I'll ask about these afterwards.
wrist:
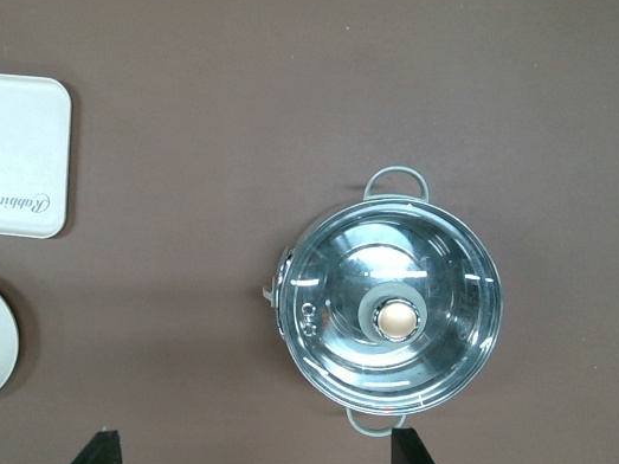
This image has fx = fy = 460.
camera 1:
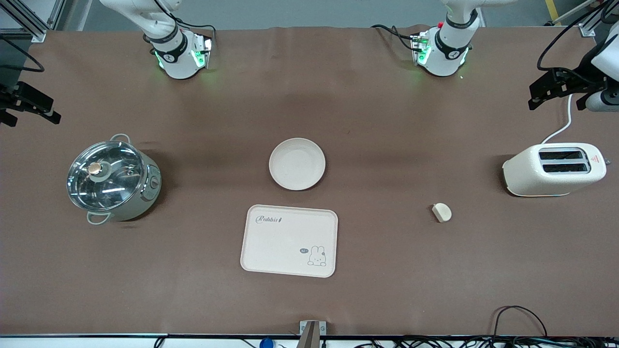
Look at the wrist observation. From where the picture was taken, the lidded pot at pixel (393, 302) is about 456 mm away.
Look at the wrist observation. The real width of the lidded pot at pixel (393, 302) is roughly 244 mm.
